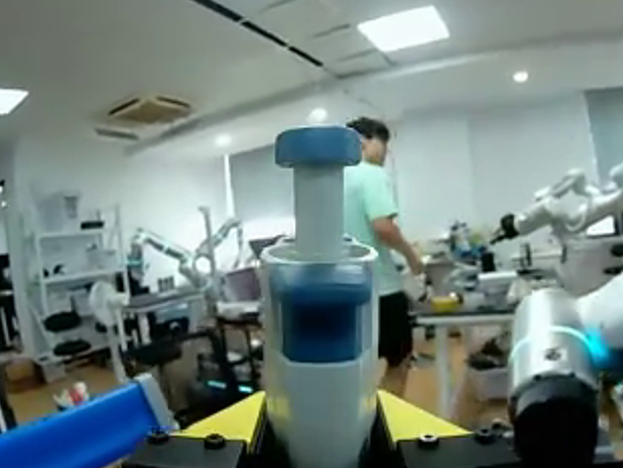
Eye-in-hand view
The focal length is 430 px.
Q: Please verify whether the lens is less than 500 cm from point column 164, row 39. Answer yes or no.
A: Yes.
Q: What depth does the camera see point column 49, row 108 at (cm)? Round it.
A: ~343 cm.
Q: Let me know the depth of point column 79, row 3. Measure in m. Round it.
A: ~1.99 m.
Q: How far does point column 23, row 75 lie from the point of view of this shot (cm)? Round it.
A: ~266 cm.
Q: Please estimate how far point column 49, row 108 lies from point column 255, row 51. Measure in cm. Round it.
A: ~209 cm.
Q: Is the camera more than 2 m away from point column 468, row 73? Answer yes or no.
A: Yes.
